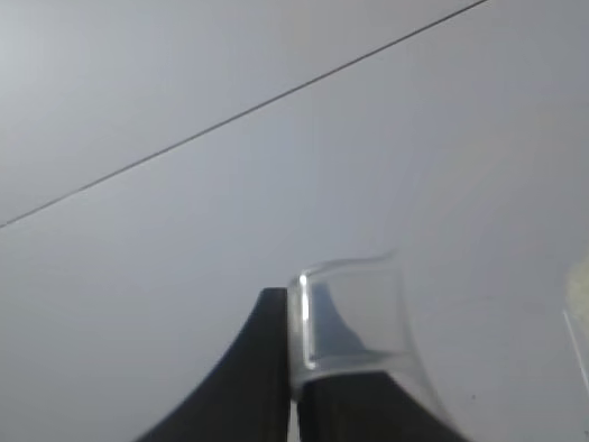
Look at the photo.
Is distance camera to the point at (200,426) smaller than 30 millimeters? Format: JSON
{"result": false}

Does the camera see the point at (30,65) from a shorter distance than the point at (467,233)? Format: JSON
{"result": false}

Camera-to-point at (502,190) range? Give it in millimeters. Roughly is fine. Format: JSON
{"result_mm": 436}

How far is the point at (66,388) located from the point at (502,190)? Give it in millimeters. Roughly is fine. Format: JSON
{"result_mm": 357}

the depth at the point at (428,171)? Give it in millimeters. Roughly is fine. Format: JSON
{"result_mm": 434}

